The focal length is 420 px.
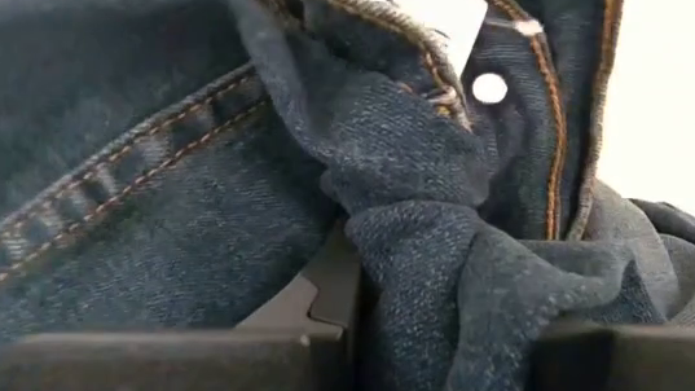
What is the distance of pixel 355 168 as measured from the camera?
9.0 cm

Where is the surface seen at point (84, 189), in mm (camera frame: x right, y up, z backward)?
(-68, 2, -108)

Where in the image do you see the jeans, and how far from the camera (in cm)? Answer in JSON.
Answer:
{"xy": [197, 183], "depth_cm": 11.0}

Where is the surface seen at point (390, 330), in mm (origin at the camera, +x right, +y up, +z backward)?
(8, -25, -79)

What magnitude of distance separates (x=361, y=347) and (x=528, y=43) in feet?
0.299

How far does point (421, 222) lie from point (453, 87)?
3.4cm

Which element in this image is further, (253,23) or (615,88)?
(615,88)

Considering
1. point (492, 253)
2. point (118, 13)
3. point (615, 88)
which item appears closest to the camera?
point (492, 253)

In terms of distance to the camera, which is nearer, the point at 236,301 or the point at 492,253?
the point at 492,253

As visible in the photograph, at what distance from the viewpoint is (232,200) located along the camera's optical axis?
0.364 feet

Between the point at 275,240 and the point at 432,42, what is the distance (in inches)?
2.50

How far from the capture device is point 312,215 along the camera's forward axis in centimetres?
11.3

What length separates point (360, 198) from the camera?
0.310ft

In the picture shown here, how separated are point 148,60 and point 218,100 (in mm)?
22

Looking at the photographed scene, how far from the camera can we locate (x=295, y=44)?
0.105 metres

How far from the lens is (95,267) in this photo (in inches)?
4.32

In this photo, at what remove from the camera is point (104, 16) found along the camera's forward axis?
0.103 m

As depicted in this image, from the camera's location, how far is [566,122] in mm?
120
